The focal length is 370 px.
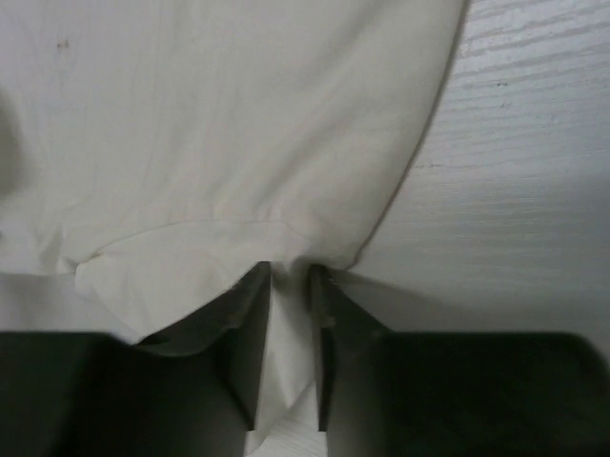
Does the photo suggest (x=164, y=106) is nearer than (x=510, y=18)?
No

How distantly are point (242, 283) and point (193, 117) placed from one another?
10.1 cm

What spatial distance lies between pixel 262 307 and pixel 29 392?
0.095 meters

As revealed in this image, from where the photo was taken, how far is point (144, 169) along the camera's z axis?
0.215m

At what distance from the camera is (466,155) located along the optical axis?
0.366 feet

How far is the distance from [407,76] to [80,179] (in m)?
0.252

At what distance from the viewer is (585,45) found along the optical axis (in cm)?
9.0

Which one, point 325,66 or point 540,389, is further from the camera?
point 325,66

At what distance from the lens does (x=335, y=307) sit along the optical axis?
0.098m

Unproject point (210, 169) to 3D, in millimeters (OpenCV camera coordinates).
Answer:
(-45, -31, 178)

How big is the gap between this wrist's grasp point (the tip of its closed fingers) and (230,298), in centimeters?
4.7

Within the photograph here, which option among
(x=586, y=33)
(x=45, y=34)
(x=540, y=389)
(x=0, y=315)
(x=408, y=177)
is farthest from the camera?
(x=0, y=315)

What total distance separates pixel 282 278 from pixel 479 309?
0.249 ft

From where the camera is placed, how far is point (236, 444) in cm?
8.7

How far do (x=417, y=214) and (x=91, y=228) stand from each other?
237 millimetres

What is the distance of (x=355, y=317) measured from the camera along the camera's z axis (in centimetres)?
9.1

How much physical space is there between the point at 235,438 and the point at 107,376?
0.200 feet

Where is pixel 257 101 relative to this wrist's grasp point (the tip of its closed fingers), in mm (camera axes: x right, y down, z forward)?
(-13, -72, 5)

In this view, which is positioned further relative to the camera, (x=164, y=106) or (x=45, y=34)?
(x=45, y=34)

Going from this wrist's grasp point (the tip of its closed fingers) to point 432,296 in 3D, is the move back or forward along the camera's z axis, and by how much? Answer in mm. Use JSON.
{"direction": "back", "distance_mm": 22}

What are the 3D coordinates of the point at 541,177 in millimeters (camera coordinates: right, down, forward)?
(65, -16, 101)

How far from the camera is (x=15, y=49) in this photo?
0.971ft

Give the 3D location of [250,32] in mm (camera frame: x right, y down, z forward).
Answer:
(-22, -81, 148)

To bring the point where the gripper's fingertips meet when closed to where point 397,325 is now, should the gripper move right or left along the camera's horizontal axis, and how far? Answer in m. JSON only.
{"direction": "right", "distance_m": 0.040}

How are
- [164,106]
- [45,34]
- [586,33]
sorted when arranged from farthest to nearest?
[45,34]
[164,106]
[586,33]

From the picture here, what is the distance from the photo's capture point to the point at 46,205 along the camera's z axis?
31.3cm

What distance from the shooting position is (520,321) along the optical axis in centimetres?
11.2
